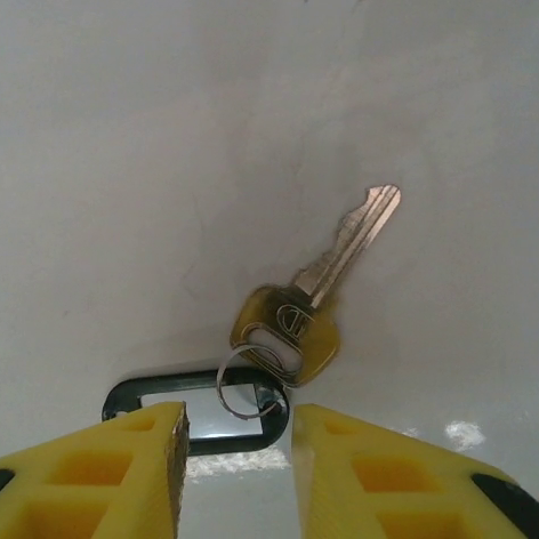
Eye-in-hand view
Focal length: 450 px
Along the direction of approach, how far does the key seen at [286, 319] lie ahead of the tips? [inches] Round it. 1 in
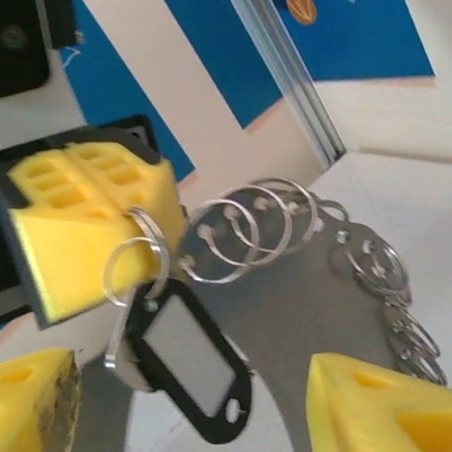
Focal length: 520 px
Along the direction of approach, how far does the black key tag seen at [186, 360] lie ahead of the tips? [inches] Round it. 1 in
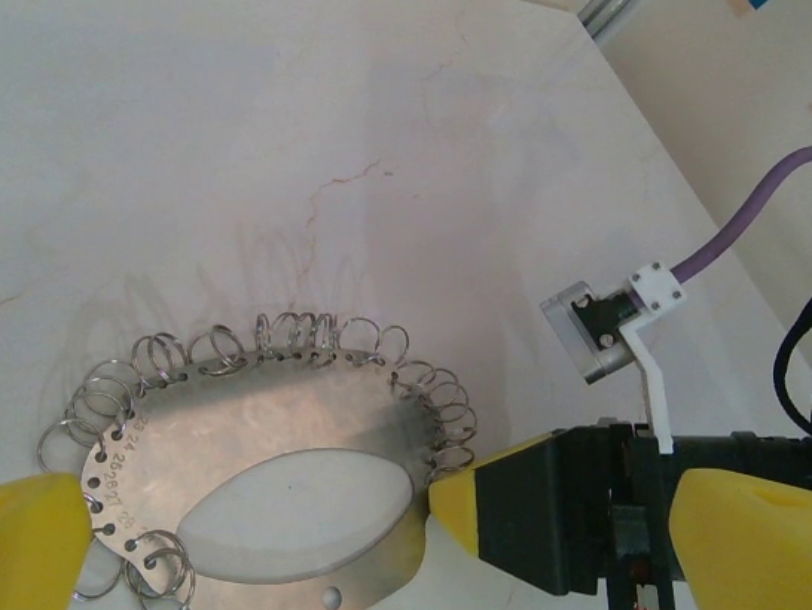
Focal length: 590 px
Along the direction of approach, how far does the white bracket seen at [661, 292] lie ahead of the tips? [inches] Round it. 5 in
